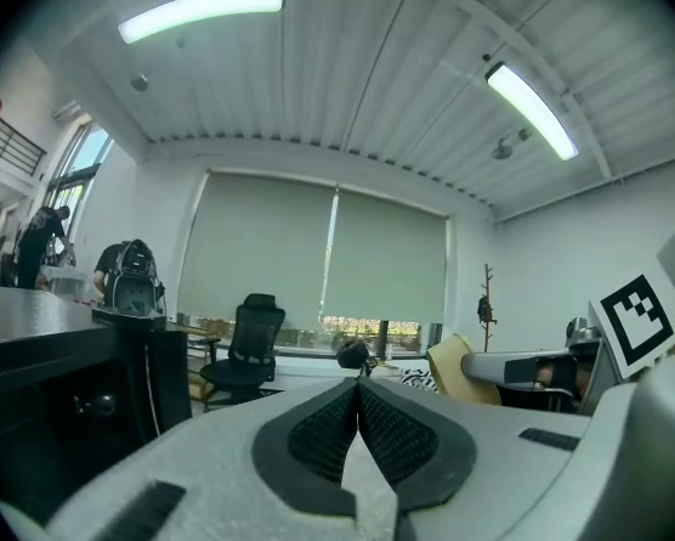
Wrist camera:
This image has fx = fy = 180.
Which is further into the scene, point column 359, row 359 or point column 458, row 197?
point column 458, row 197
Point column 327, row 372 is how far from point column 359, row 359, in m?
0.39
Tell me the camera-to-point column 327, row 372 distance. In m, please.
1.83
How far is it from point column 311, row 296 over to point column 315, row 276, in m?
0.23
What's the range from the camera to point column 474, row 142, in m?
1.54
